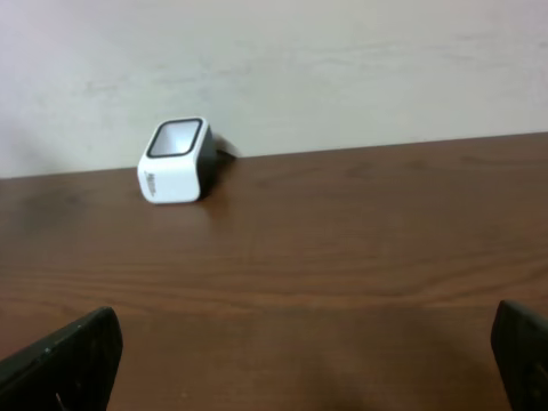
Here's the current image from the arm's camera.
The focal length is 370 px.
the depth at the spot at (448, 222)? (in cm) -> 38.5 cm
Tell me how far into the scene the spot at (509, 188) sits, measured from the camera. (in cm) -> 41.6 cm
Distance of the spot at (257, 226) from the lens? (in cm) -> 44.3 cm
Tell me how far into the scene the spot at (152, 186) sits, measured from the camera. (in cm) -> 51.8 cm
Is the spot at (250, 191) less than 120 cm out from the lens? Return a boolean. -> True
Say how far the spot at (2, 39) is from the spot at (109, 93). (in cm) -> 17.2 cm
